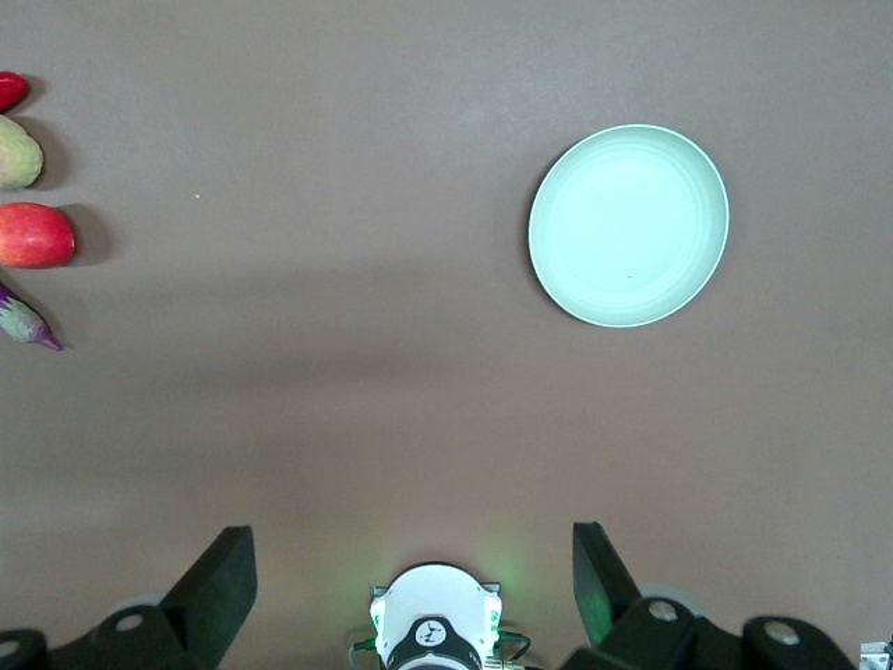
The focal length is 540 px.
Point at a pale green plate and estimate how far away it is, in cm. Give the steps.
Location: (631, 208)
Opposite edges: (555, 300), (702, 153)
Size in the image = √((702 − 555)² + (300 − 153)²) = 208 px
Actual size ≈ 22.6 cm
Distance from the camera = focal length × actual size / size in the image = 540 × 22.6 / 208 = 58.7 cm
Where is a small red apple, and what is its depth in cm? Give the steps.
Location: (35, 231)
Opposite edges: (37, 204), (37, 267)
Size in the image = 267 − 204 = 63 px
Actual size ≈ 6.7 cm
Distance from the camera = focal length × actual size / size in the image = 540 × 6.7 / 63 = 57.4 cm
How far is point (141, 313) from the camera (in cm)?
65.3
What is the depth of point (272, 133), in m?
0.59
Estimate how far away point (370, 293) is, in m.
0.65
